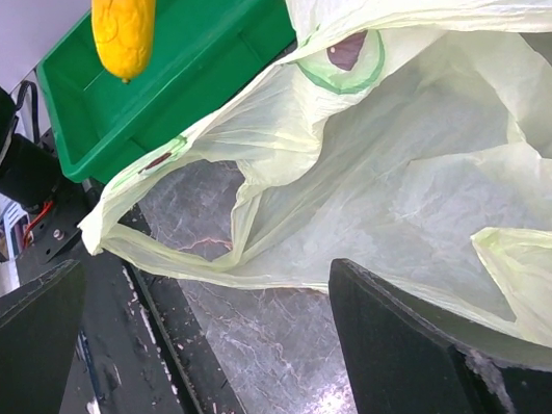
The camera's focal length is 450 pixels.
What's the difference between how far pixel <327, 136> is and how far pixel <438, 396> is from the camera?
A) 818 mm
B) 110 mm
C) 214 mm
D) 419 mm
C
how far apart pixel <29, 3> and pixel <179, 228>
A) 1531 mm
B) 497 mm
C) 872 mm
D) 283 mm
B
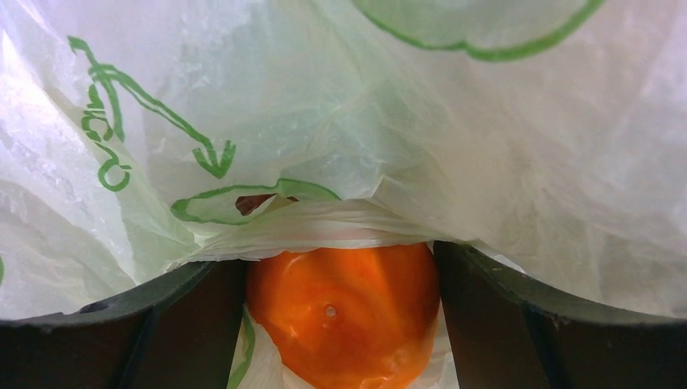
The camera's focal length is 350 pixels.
What's the difference between how far pixel <300, 329> is and how far pixel <583, 333> is from the camera?
A) 31 mm
B) 53 mm
B
how far apart pixel <300, 329> and pixel <211, 344>
A) 26 mm
B) 16 mm
A
